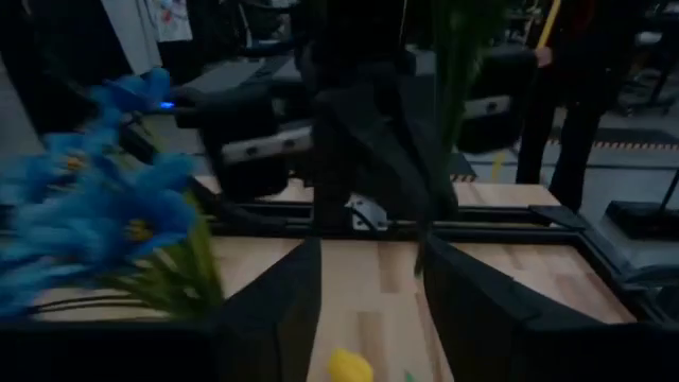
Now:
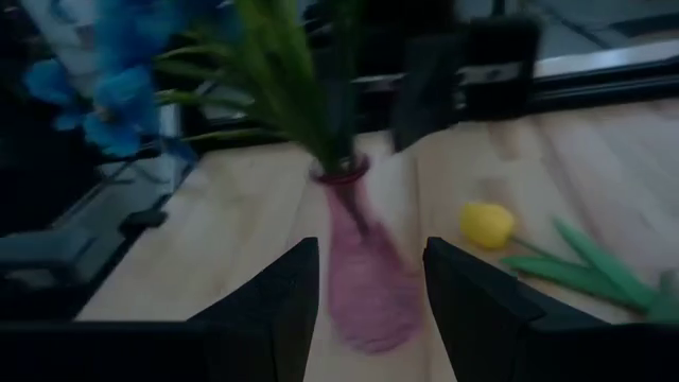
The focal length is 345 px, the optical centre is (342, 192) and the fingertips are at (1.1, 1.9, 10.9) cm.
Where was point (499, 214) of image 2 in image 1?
[359, 367]
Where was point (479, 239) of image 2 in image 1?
out of view
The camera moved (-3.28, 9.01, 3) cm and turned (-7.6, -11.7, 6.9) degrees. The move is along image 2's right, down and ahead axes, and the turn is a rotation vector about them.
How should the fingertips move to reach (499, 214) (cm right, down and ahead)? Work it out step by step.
In image 1: (359, 367)
Lens distortion: small
Corrected for the turn = (359, 367) rotated by (7.6, 11.7, -6.9) degrees = (446, 311)
Disparity in y = 311 - 214 = 97 px
Pixels from centre = 311 - 192 = 119 px
Depth = (focal length · move down - pixels from centre · move ahead) / disparity = (345 · 9.01 - 119 · 3) / 97 = (3108.45 - 357) / 97 = 2751.45 / 97 = 28.4 cm
Right of the camera = (x - centre x) · depth / focal length = (499 - 342) · 28.4 / 345 = 12.9 cm
Down from the camera = (y - centre y) · depth / focal length = (214 - 192) · 28.4 / 345 = 1.8 cm
From the fingertips = (right, down, depth) - fingertips = (12.9, 1.8, 28.4) - (1.1, 1.9, 10.9) = (11.8, -0.1, 17.5) cm
If I closed now, would that point be between the fingertips? no
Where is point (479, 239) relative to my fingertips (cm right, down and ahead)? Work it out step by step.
In image 1: out of view, so can't triangulate
Estimated depth ≈ 29.4 cm
Right of the camera = (x - centre x) · depth / focal length = (479 - 342) · 29.4 / 345 = 11.7 cm
Down from the camera = (y - centre y) · depth / focal length = (239 - 192) · 29.4 / 345 = 4.0 cm
From the fingertips = (right, down, depth) - fingertips = (11.7, 4.0, 29.4) - (1.1, 1.9, 10.9) = (10.6, 2.1, 18.5) cm
If I closed now, would that point be between the fingertips? no
